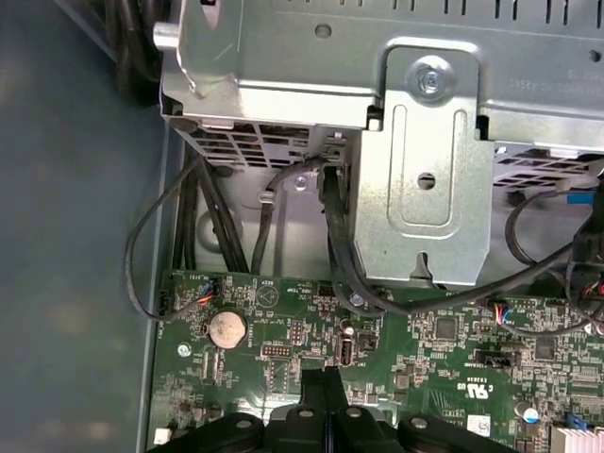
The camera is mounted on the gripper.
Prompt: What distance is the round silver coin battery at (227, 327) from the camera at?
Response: The camera is 20.4 centimetres from the round silver coin battery at (227, 327).

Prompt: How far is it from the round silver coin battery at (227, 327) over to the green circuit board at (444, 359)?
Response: Roughly 12.3 centimetres in a straight line.

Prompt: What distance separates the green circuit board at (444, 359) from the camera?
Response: The camera is 21.1 centimetres from the green circuit board at (444, 359).

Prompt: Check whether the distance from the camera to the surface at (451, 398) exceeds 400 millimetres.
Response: nope

